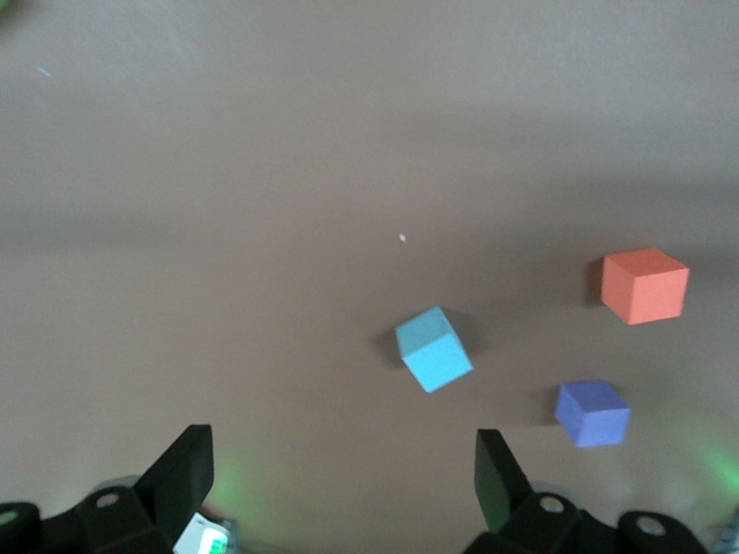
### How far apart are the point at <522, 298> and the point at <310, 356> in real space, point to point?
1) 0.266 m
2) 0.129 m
1) 0.266 m

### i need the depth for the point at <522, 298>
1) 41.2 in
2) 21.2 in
2) 21.2 in

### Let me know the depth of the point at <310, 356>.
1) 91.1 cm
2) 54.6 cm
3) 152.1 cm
2) 54.6 cm

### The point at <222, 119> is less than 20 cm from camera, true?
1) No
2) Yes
1) No

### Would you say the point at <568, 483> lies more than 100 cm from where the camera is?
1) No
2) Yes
1) No

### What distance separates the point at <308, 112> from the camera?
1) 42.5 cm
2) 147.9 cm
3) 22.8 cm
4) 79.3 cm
1) 42.5 cm

